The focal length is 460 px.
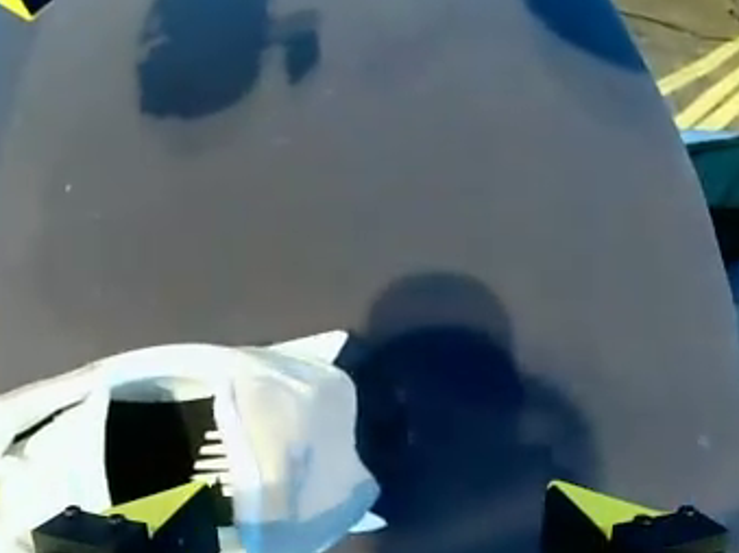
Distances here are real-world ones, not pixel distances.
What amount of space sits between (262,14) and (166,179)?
13.9 centimetres

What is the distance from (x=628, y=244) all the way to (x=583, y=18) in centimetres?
16.8

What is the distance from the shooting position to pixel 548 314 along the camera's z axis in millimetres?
213

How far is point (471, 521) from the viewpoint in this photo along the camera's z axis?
193 millimetres

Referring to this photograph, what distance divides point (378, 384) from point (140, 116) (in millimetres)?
237

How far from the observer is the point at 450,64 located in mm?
255

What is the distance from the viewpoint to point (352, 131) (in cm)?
25.0

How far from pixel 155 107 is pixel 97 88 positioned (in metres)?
0.075

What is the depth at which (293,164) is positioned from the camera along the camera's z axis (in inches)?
9.82

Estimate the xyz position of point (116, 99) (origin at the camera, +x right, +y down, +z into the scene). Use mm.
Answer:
(-184, -134, 284)

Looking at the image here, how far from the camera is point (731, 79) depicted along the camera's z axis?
105.5 cm

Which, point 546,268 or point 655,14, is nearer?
point 546,268

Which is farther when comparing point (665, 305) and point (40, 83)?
point (40, 83)

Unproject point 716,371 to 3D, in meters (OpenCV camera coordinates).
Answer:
(0.188, 0.047, 0.194)

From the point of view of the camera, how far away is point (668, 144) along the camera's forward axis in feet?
0.749

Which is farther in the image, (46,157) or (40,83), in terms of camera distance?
(40,83)

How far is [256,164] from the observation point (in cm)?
25.2
